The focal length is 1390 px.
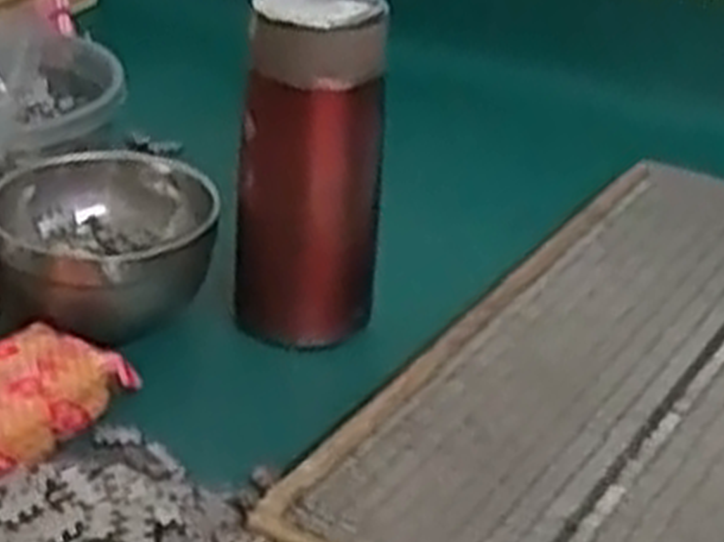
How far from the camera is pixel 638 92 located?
0.931m

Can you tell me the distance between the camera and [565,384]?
60.1cm

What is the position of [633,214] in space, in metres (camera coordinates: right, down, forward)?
(0.140, -0.030, 0.745)

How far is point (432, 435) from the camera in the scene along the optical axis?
0.559 metres

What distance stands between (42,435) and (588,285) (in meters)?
0.270

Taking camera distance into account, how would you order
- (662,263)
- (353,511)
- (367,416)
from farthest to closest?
(662,263) → (367,416) → (353,511)

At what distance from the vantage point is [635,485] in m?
0.547

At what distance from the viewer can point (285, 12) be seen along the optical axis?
23.24 inches

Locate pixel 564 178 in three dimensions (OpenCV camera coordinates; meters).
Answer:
(0.134, -0.063, 0.950)

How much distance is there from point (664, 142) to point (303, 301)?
0.371 m

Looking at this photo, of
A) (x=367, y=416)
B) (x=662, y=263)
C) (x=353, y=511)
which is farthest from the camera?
(x=662, y=263)

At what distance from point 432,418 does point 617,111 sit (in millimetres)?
430

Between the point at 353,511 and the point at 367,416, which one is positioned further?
the point at 367,416

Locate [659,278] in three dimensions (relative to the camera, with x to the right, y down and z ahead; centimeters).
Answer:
(14.0, 0.3, 68.4)

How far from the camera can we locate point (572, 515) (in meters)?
0.527

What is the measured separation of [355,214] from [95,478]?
0.633 feet

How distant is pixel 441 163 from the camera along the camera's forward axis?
3.203ft

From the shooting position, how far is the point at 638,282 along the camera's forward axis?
682 millimetres

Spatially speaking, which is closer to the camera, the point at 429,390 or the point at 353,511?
the point at 353,511

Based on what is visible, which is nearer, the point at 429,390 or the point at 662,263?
the point at 429,390

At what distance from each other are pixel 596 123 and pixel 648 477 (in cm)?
43.2

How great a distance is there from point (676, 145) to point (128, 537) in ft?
1.815

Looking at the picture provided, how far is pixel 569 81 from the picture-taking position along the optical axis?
95.1 cm
